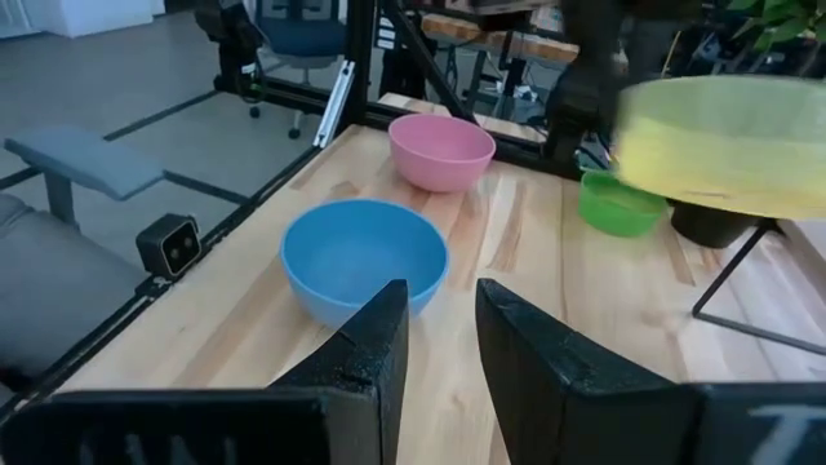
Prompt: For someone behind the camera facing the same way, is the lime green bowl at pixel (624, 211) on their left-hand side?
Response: no

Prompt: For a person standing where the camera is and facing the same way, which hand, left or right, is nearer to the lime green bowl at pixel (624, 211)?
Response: right

